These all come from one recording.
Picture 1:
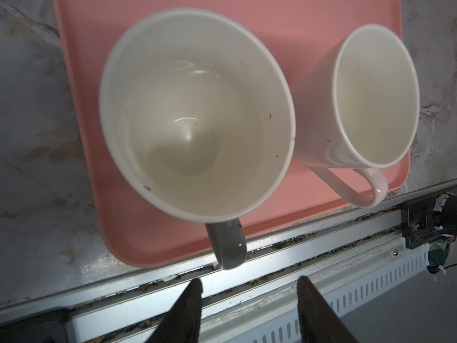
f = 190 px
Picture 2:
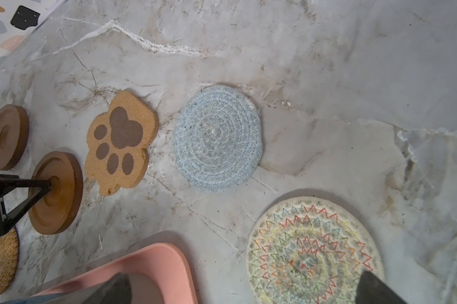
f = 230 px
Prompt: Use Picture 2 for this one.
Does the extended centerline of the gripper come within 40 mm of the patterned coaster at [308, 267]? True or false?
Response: False.

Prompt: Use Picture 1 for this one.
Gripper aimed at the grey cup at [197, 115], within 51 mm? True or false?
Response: False.

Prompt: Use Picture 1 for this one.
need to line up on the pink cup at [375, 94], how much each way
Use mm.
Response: 100 right; 74 up

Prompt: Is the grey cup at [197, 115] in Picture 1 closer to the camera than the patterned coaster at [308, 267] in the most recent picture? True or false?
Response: True.

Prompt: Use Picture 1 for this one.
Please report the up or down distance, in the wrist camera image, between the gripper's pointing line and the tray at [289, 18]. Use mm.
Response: 139 up

